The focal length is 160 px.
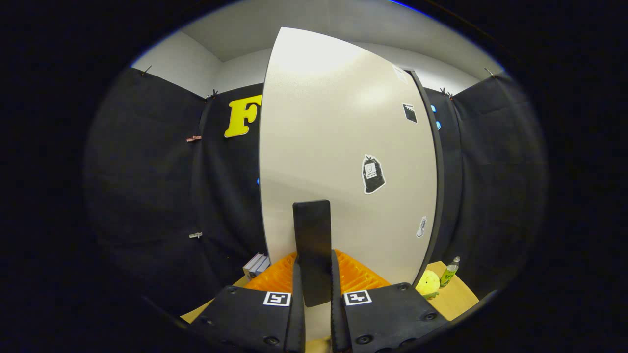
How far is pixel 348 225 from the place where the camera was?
134 millimetres

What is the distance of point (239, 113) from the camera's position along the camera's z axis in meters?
0.661

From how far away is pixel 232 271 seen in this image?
748mm

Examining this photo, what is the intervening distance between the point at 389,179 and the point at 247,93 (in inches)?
33.77

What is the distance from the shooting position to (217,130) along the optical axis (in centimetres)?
68.4

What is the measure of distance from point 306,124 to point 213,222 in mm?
880

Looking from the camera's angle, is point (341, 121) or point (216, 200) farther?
point (216, 200)

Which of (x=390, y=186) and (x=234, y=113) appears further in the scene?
(x=234, y=113)

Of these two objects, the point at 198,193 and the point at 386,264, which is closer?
the point at 386,264

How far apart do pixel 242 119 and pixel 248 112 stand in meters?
0.051

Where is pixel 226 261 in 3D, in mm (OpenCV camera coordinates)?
(-553, 546, 746)

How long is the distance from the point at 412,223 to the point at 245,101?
2.835 ft

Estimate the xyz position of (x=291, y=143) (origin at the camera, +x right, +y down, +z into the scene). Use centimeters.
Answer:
(-2.1, -3.6, 12.4)

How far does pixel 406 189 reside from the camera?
140 millimetres

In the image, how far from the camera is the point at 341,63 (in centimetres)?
12.8

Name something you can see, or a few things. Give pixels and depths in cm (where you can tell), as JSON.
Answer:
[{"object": "small black square", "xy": [410, 113], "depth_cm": 13.6}, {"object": "cream cabinet door", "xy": [338, 147], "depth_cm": 13.0}, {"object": "wooden tabletop", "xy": [459, 296]}, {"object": "dark flat handle", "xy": [312, 245]}]

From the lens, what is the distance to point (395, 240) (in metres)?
0.141

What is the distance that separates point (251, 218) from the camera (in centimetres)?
69.5
